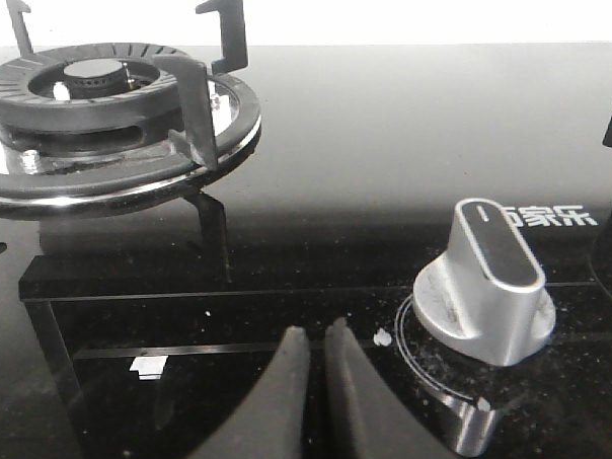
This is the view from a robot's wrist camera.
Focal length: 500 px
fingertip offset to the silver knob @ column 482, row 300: right: 47 millimetres, up: 1 millimetre and forward: 27 millimetres
